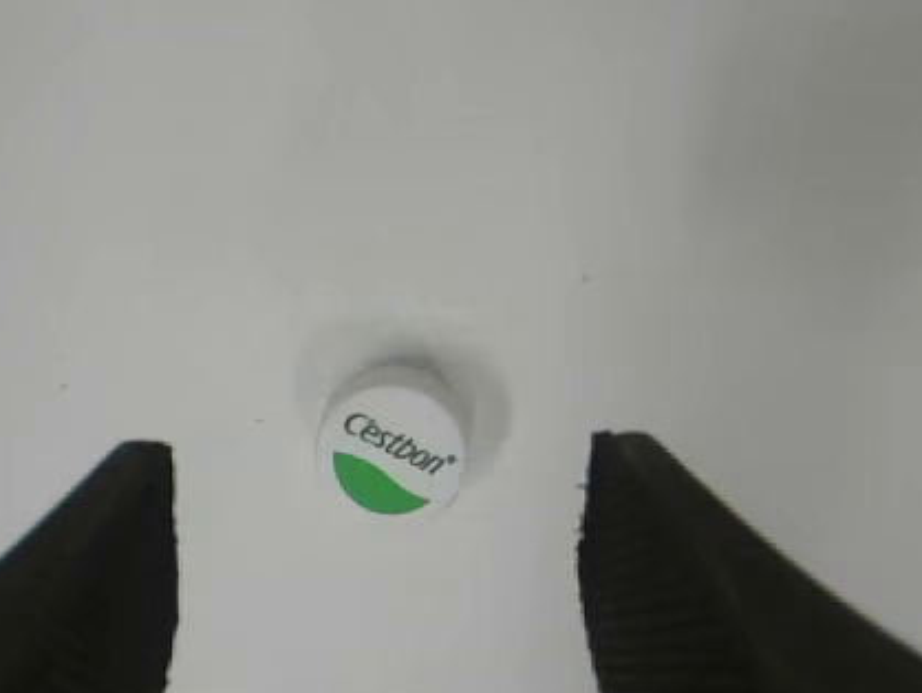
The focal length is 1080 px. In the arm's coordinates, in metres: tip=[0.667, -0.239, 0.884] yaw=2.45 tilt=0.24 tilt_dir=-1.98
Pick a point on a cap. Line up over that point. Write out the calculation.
Cap: at (393, 446)
Spot straight below the gripper: (400, 385)
Offset right in the image ≈ -0.002 m
Offset up in the image ≈ -0.010 m
Image right, in the arm's axes = (cos(yaw), sin(yaw)) = (cos(2.45), sin(2.45)) = (-0.770, 0.638)
Image up, in the arm's axes = (-sin(yaw), cos(yaw)) = (-0.638, -0.770)
Move = offset right × image right + offset up × image up = -0.002 × (-0.770, 0.638) + (-0.010) × (-0.638, -0.770) = (0.008, 0.006) m
Target = tip + move = (0.667, -0.239) + (0.008, 0.006) = (0.675, -0.233) m
Length of the move = √(0.008² + 0.006²) = 0.010 m
Lined up before moving (within 0.02 m)? 0.010 < 0.02, so yes
